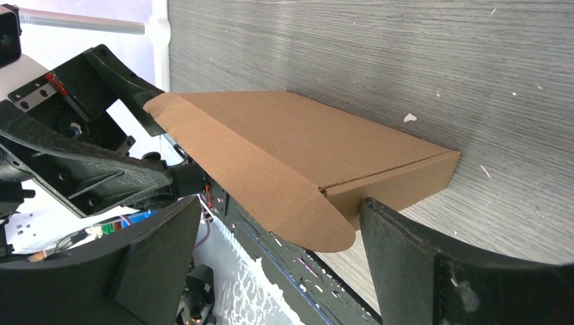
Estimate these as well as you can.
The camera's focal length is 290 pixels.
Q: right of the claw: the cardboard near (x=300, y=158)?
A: yes
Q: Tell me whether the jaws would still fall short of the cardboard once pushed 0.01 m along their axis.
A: yes
